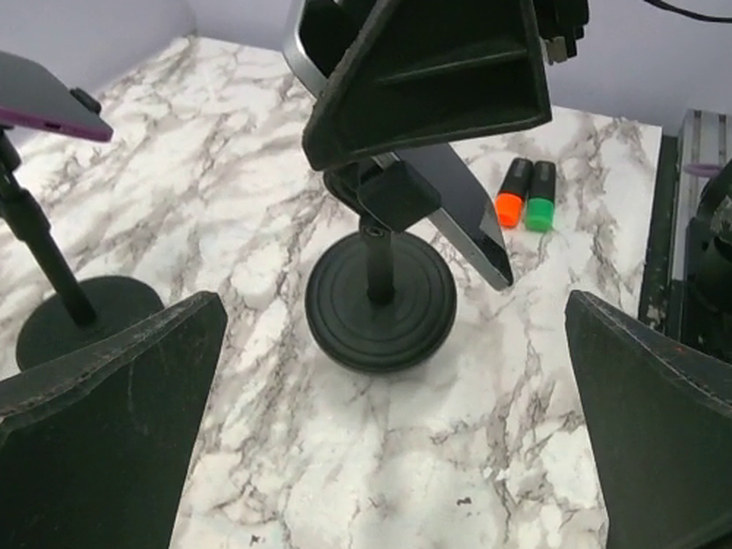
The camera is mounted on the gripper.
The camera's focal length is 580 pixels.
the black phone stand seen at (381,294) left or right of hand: Left
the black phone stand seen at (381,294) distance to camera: 40.9 cm
